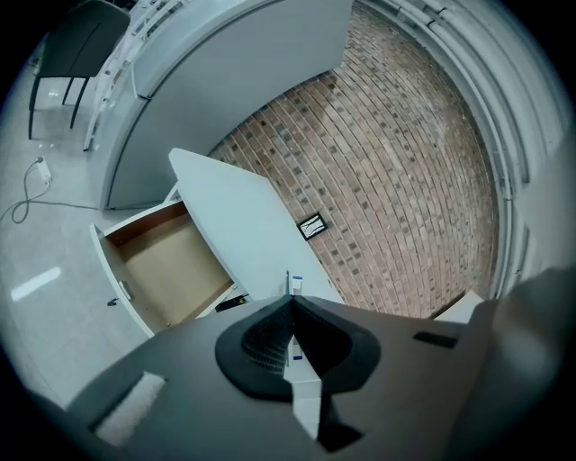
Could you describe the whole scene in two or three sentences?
A fisheye camera looks past a dark gripper towards a white cabinet with an empty-looking, pulled-out drawer. Behind it are a brick-patterned wall and a plain grey panel. A dark chair stands on the pale, shiny floor at the upper left, and a cable with a white plug or socket lies on the floor below it.

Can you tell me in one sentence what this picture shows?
A wide-angle view past a dark gripper shows a white cabinet with its drawer pulled out, standing near a brick wall.

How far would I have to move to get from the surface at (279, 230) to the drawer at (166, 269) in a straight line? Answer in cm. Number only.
40.6

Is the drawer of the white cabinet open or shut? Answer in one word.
Open

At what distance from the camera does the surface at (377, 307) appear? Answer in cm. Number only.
88.9

